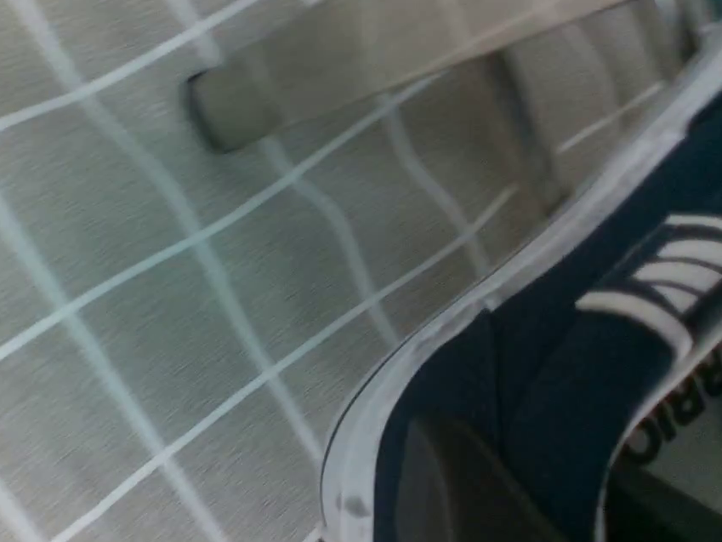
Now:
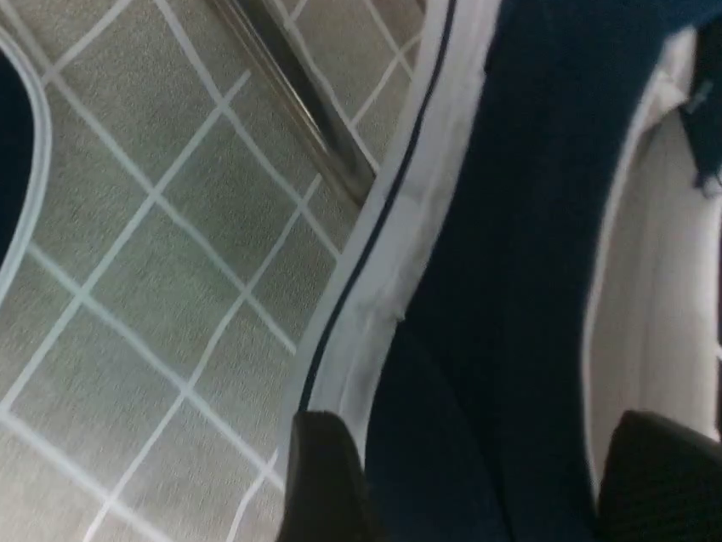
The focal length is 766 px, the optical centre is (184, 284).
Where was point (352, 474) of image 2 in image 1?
on the gripper
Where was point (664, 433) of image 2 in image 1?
on the gripper
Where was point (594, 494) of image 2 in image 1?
on the gripper
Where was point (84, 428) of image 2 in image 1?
out of view
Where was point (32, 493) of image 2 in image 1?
out of view
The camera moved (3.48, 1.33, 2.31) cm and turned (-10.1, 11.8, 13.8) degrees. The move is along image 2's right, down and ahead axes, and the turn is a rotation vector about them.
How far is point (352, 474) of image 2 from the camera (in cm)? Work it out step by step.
In image 1: it moves with the camera, so can't triangulate
Depth by eye: about 9.7 cm
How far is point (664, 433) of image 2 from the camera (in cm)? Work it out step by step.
In image 1: it moves with the camera, so can't triangulate
Depth by eye: about 10.8 cm
